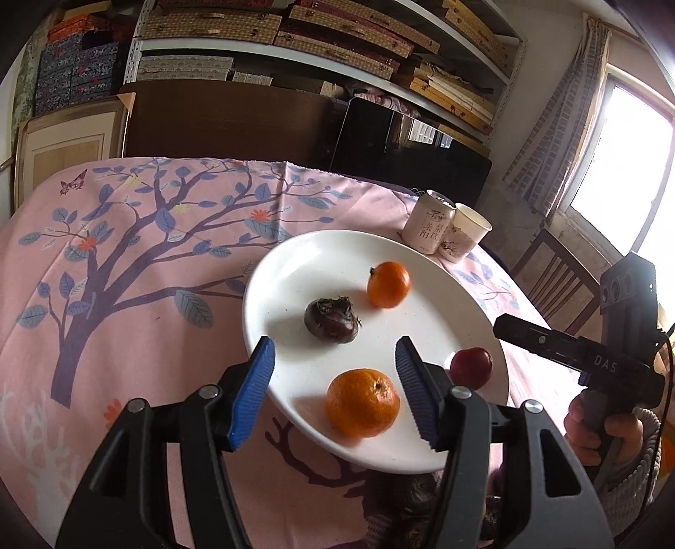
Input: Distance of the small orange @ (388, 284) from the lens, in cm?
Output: That's 24.1cm.
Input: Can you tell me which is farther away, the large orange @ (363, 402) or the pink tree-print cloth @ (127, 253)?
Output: The pink tree-print cloth sits farther back.
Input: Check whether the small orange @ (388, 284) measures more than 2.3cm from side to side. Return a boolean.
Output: True
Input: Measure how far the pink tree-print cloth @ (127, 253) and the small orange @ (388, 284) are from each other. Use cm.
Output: roughly 26.6cm
